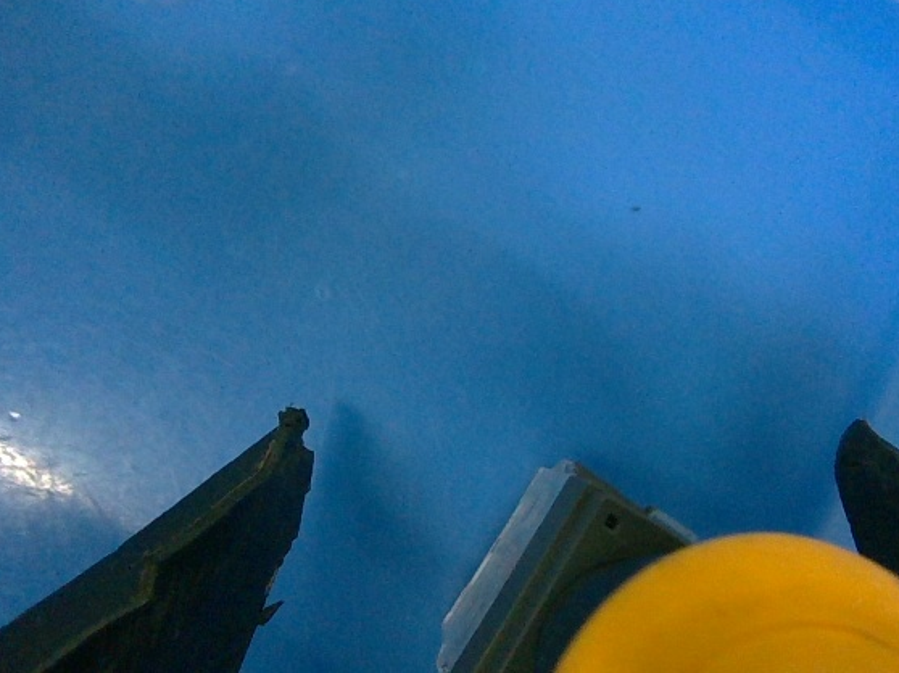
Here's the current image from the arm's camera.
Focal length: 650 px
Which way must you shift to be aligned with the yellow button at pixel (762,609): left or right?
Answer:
That's right.
